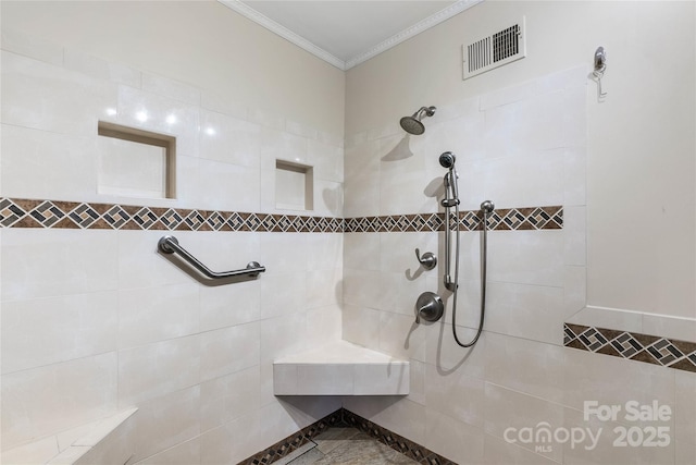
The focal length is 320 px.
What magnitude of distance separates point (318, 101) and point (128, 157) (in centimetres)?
116

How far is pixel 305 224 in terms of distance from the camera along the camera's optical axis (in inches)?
79.3

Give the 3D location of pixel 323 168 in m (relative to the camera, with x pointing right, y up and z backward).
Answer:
(-0.16, 0.42, -2.13)

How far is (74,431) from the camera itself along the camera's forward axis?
1.20m

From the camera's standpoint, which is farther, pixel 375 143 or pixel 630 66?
pixel 375 143

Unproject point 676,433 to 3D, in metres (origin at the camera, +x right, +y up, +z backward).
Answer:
(1.18, -0.72, -1.16)

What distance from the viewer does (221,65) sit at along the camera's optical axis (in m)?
1.65

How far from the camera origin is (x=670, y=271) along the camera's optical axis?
1166 millimetres

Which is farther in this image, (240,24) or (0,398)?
(240,24)

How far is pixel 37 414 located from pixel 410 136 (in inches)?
80.2

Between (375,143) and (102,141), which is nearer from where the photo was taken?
(102,141)

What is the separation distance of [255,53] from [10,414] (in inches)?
73.3

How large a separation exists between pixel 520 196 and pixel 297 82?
4.73 ft

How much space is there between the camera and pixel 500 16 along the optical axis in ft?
5.16

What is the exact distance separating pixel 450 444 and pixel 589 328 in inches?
36.8

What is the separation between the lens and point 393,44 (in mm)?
1994

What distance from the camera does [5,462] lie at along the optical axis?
1.02m

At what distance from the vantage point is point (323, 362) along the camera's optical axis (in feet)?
6.17

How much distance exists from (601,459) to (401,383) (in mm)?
915

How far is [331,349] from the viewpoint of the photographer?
2.08 metres

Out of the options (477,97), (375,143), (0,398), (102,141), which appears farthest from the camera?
(375,143)

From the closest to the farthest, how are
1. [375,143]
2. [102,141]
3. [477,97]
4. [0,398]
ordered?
[0,398]
[102,141]
[477,97]
[375,143]

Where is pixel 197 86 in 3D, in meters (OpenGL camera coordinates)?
(-0.73, 0.70, -1.56)
